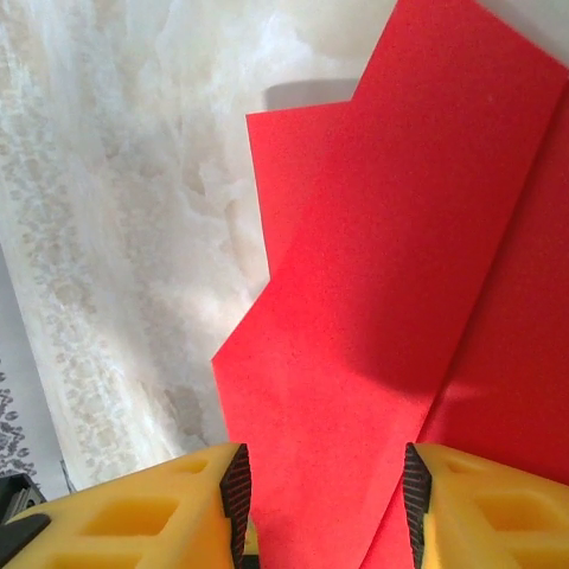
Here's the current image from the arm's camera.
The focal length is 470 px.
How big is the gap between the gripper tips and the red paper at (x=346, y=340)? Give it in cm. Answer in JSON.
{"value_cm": 2.6}
